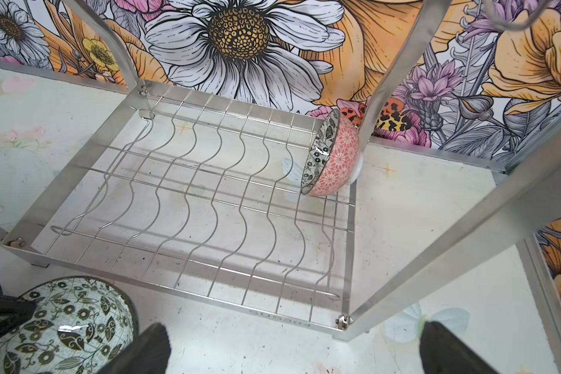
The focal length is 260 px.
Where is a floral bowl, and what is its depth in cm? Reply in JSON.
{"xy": [334, 161], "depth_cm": 30.2}
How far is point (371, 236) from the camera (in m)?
0.385
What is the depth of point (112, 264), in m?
0.331
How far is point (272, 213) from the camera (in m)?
0.387
